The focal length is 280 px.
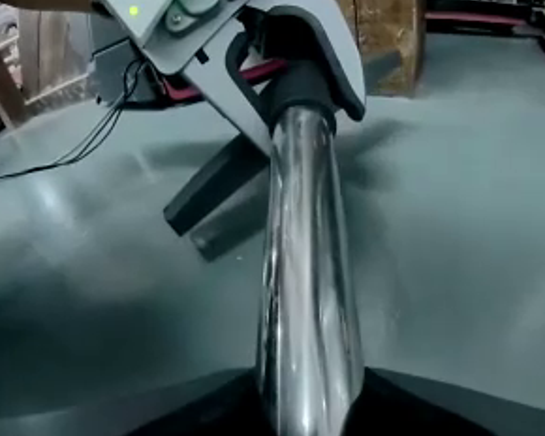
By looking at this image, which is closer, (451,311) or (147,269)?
(451,311)

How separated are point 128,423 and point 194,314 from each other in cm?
14.0

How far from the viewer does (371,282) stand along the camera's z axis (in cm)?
17.4

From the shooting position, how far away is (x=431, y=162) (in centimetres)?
24.6

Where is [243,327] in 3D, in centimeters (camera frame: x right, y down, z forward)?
(-1.9, 6.9, 17.4)

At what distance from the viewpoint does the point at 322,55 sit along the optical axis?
175mm

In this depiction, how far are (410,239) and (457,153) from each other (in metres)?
0.134

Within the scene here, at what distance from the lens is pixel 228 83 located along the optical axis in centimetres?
16.7

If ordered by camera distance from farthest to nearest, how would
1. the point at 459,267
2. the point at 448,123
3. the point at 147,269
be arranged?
the point at 448,123
the point at 147,269
the point at 459,267

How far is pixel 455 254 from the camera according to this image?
0.557ft

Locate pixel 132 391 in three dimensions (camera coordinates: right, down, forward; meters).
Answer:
(-0.092, 0.108, 0.157)

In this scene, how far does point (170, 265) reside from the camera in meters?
0.231

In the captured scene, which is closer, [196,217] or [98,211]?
[196,217]

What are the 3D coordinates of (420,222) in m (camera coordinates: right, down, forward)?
(0.112, 0.003, 0.198)

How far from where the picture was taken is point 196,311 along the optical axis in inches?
7.55

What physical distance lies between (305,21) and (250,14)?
37 mm

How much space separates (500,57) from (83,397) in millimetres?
829

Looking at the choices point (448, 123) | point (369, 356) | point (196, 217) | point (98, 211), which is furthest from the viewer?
point (98, 211)

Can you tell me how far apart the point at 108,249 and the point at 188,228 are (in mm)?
123

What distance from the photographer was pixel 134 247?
0.261 m

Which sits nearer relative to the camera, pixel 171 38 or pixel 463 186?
pixel 171 38

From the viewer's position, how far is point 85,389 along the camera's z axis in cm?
16.3

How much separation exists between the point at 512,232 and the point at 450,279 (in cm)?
7.1
